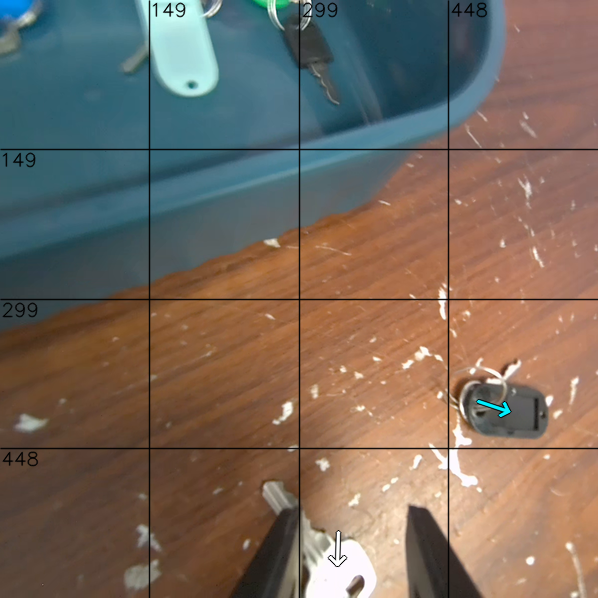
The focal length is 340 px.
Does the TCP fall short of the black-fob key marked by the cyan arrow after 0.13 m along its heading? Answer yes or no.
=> no
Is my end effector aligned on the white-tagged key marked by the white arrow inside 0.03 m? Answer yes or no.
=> no
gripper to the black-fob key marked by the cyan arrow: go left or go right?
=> To reach the black-fob key marked by the cyan arrow, the hand has to go right.
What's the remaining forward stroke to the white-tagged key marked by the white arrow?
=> In the pointing direction, the distance still to close between the jaws and the white-tagged key marked by the white arrow is 0.009 m.
